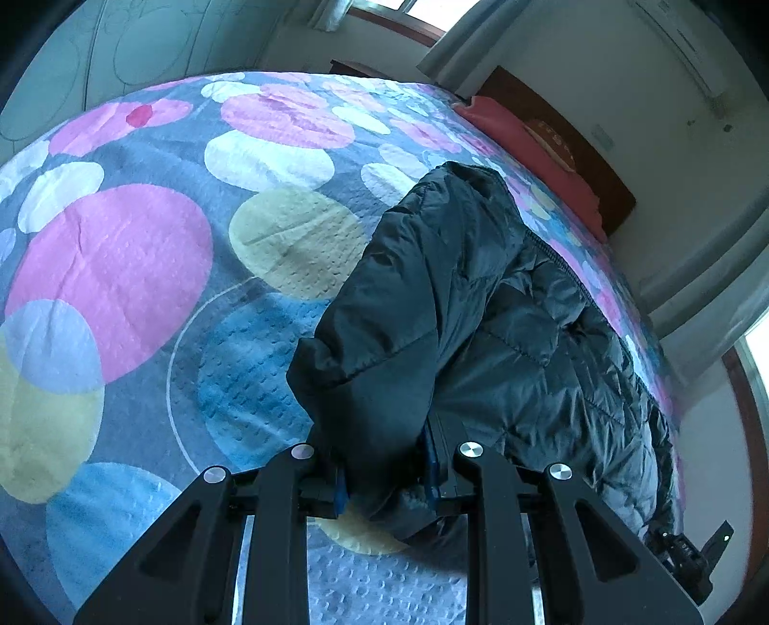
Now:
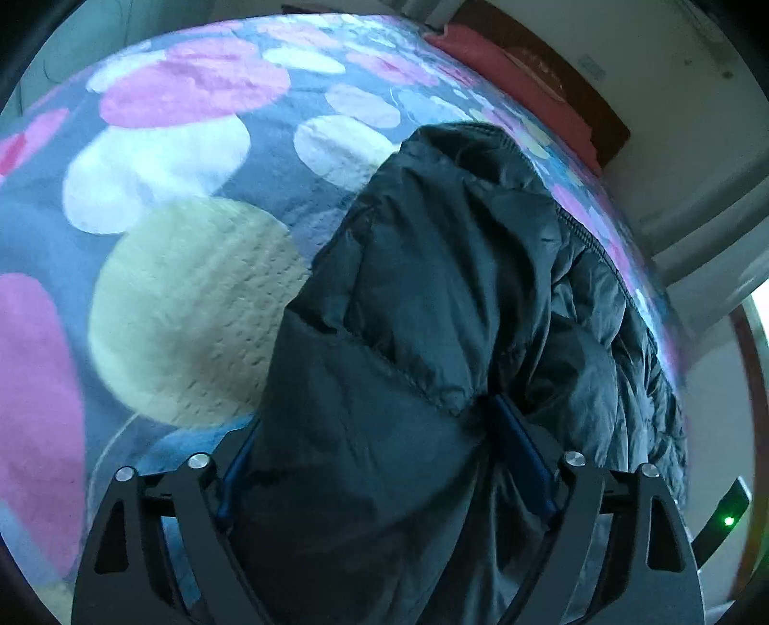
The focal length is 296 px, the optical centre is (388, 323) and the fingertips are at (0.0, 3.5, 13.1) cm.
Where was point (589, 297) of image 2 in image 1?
[545, 288]
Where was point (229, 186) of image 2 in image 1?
[323, 188]
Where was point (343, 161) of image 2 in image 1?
[391, 192]
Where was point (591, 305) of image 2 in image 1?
[546, 292]
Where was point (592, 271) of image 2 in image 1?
[551, 273]
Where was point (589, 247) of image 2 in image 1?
[553, 260]
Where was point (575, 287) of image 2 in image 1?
[535, 280]
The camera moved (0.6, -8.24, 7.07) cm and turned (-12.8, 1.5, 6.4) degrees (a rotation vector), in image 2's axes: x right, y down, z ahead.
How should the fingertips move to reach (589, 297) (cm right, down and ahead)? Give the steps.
Match in image 1: (545, 288)
Lens distortion: noticeable, but triangulation still works here
Without the rotation = (545, 288) rotated by (12.8, -1.5, -6.4) degrees = (535, 201)
Disparity in y = 201 - 297 = -96 px
Pixels from centre = 201 - 323 = -122 px
Depth = (focal length × move down - pixels from centre × move ahead) / disparity = (296 × (-8.24) - (-122) × 7.07) / (-96) = (-2439.04 - (-862.54)) / (-96) = -1576.5 / (-96) = 16.4 cm
Right of the camera ≈ 13.4 cm
Down from the camera ≈ -1.7 cm
Offset = (right, down, depth) - fingertips = (13.4, -1.7, 16.4) - (0.0, 3.5, 13.1) = (13.4, -5.2, 3.3) cm
Between the fingers? no
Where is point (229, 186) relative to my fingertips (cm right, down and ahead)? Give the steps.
Match in image 1: (323, 188)
Lens distortion: noticeable, but triangulation still works here
Without the rotation = (323, 188) rotated by (12.8, -1.5, -6.4) degrees = (284, 106)
Disparity in y = 106 - 186 = -80 px
Pixels from centre = 106 - 323 = -217 px
Depth = (focal length × move down - pixels from centre × move ahead) / disparity = (296 × (-8.24) - (-217) × 7.07) / (-80) = (-2439.04 - (-1534.19)) / (-80) = -904.85 / (-80) = 11.3 cm
Right of the camera ≈ -7.4 cm
Down from the camera ≈ -6.4 cm
Offset = (right, down, depth) - fingertips = (-7.4, -6.4, 11.3) - (0.0, 3.5, 13.1) = (-7.4, -9.9, -1.8) cm
Between the fingers? no
